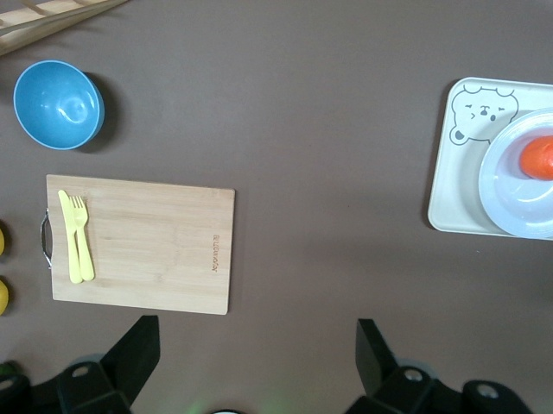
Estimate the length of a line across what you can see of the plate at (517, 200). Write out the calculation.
Physical span ~ 20.3 cm
Edges: (515, 121), (515, 235)
Span in pixels = 235 - 121 = 114 px
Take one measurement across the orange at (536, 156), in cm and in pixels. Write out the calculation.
Physical span ~ 6.5 cm
Edges: (536, 139), (536, 178)
Span in pixels = 178 - 139 = 39 px
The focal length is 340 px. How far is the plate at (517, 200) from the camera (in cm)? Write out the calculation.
Depth = focal length * physical span / span in pixels = 340 * 20.3 / 114 = 60.5 cm
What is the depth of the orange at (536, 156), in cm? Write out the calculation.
Depth = focal length * physical span / span in pixels = 340 * 6.5 / 39 = 56.7 cm
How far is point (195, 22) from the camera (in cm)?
54.4
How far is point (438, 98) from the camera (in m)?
0.57
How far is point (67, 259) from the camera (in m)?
0.61
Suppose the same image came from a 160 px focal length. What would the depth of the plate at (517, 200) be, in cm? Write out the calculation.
Depth = focal length * physical span / span in pixels = 160 * 20.3 / 114 = 28.5 cm
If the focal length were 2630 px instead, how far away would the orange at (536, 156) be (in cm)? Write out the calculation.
Depth = focal length * physical span / span in pixels = 2630 * 6.5 / 39 = 438.3 cm
